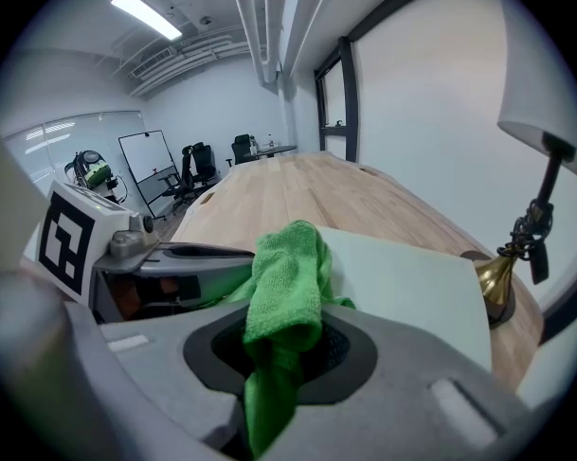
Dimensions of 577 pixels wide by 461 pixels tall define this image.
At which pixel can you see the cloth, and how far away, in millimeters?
(288, 273), 93 millimeters

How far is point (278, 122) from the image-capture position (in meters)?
2.42

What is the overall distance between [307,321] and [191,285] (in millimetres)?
83

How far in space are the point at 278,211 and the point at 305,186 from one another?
0.17 meters

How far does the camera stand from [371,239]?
15.9 cm

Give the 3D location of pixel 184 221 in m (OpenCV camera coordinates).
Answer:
(-0.331, -0.029, 0.395)

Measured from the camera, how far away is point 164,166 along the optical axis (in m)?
2.50

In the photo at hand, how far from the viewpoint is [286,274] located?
0.302ft

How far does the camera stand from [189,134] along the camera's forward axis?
91.52 inches

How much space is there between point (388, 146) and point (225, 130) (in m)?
2.95

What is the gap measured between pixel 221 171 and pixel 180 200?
3.790 ft

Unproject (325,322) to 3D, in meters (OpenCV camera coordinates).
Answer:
(0.021, 0.052, 0.072)

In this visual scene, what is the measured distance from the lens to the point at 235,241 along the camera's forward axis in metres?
0.28

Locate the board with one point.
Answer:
(402, 292)

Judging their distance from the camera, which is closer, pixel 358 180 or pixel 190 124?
pixel 358 180

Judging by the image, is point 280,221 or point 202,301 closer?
point 202,301

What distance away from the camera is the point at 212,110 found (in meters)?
2.14

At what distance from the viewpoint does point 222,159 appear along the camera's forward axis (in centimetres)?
274.9

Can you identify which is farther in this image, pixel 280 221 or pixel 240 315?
pixel 280 221
